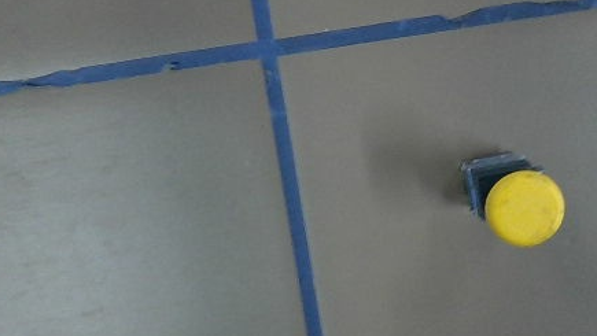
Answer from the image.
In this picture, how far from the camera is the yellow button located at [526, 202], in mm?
approximately 314 mm
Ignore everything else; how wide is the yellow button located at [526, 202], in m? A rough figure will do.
approximately 0.04 m
